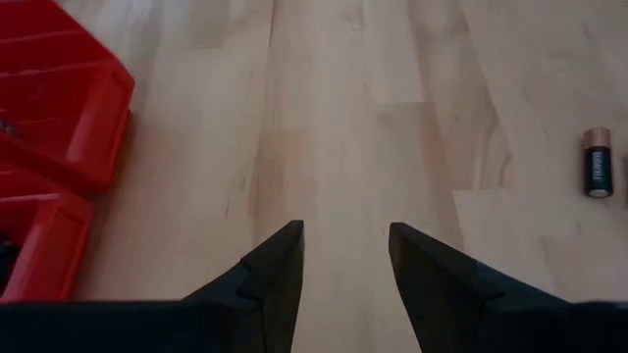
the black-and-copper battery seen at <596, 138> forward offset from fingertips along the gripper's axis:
0.116m
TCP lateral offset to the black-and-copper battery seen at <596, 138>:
0.181m to the right
